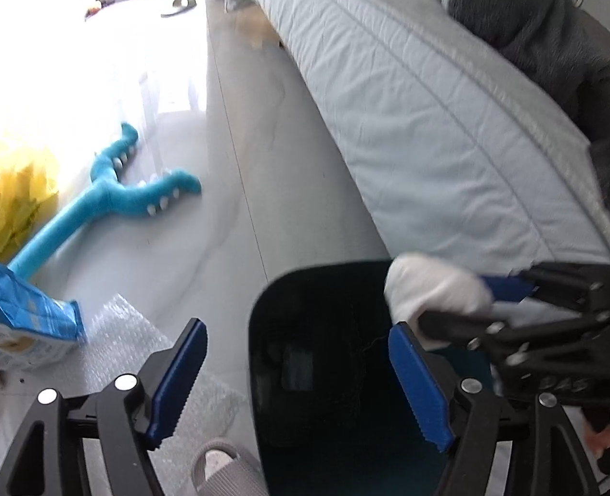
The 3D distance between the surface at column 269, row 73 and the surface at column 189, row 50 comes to 12.9 inches.
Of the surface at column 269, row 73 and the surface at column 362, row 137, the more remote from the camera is the surface at column 269, row 73.
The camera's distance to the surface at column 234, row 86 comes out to 30.0 inches.
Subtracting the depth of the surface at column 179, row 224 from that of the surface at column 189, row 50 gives 11.6 inches.
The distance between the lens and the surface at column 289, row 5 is 20.7 inches.
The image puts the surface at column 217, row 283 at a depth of 19.5 inches.
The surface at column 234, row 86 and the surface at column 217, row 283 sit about 23.6 inches from each other.
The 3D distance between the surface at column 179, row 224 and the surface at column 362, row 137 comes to 14.4 inches.
